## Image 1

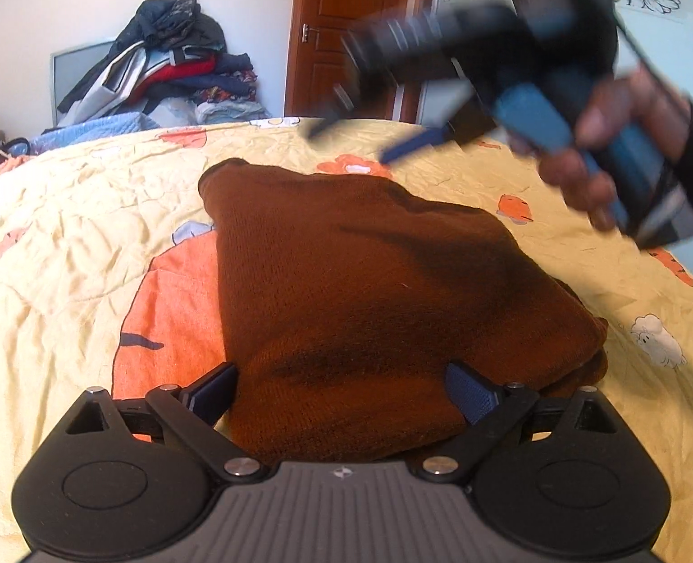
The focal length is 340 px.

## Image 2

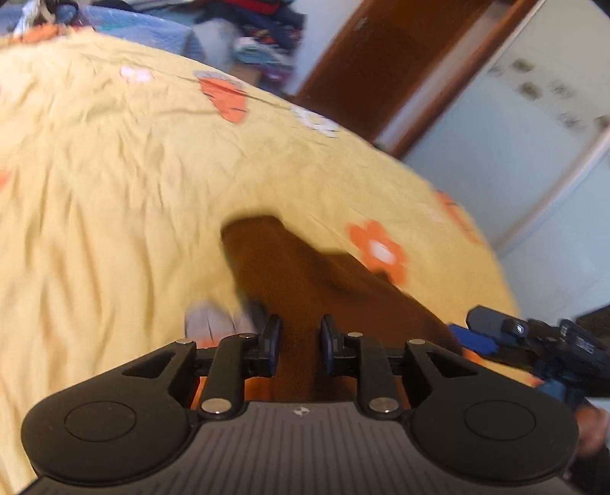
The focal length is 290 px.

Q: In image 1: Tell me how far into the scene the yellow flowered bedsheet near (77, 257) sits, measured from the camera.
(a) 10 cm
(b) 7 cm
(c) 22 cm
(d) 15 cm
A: (c) 22 cm
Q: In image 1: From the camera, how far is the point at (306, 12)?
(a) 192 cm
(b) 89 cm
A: (a) 192 cm
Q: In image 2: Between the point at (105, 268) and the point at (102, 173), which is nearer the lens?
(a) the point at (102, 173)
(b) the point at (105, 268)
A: (b) the point at (105, 268)
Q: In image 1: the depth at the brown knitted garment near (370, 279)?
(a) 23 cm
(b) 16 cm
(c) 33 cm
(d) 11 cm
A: (b) 16 cm
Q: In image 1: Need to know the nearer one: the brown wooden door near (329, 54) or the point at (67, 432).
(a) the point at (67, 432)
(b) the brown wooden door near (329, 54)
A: (a) the point at (67, 432)
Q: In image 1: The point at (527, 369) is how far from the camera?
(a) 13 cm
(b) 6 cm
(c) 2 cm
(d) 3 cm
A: (a) 13 cm
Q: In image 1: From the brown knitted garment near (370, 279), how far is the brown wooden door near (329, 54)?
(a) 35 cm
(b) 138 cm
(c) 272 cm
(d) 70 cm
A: (c) 272 cm
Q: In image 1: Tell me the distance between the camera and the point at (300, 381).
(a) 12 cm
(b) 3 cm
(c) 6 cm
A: (a) 12 cm
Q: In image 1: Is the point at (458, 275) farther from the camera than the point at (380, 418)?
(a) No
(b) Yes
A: (b) Yes
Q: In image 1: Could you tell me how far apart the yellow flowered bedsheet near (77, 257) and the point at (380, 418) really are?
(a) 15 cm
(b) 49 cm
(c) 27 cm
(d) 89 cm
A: (c) 27 cm
